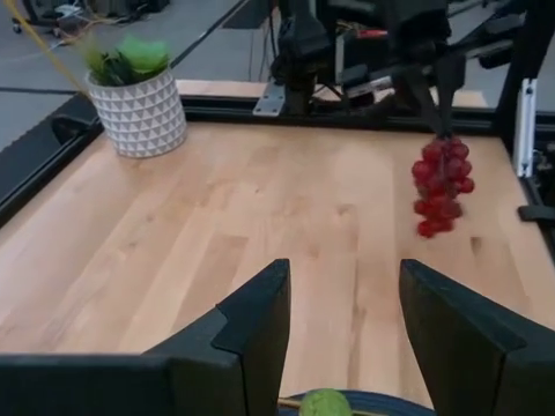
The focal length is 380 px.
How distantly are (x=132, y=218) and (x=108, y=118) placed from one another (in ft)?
0.61

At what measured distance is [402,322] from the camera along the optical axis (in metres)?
0.38

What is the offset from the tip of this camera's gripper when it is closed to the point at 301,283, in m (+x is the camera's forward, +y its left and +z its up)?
(0.324, -0.009, -0.067)

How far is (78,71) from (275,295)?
381.0cm

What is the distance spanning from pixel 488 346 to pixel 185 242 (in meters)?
0.47

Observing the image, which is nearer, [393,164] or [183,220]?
[183,220]

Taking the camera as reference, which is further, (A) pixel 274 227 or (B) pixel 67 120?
(B) pixel 67 120

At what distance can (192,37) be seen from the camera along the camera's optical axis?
3701 mm

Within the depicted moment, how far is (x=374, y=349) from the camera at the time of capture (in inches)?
14.32

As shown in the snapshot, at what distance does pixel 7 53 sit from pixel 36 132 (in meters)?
1.84

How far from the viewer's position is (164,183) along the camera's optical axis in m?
0.60

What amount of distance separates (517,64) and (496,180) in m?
0.18

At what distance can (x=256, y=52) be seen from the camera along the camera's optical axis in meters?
3.31

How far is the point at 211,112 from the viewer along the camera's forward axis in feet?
2.37

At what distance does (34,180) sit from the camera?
0.60 meters

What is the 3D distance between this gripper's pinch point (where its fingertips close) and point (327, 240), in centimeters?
37.3

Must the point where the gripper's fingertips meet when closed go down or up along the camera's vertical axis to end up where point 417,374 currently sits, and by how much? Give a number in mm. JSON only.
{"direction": "down", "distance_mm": 138}

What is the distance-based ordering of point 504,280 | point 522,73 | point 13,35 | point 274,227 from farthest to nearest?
1. point 13,35
2. point 522,73
3. point 274,227
4. point 504,280

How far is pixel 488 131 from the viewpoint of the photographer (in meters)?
0.62

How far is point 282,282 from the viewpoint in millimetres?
88

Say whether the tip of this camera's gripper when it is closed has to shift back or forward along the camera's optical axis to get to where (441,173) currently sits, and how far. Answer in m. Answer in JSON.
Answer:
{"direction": "forward", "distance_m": 0.276}

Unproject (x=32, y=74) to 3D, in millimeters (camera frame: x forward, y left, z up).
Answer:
(3361, 2075, 1138)

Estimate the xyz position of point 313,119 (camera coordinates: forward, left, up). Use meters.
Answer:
(0.682, -0.068, 0.161)

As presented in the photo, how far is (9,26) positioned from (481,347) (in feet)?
18.68

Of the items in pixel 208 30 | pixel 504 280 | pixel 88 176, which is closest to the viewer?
pixel 504 280

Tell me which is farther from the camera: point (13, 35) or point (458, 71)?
point (13, 35)

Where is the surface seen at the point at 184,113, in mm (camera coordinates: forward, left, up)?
(681, 163, 167)
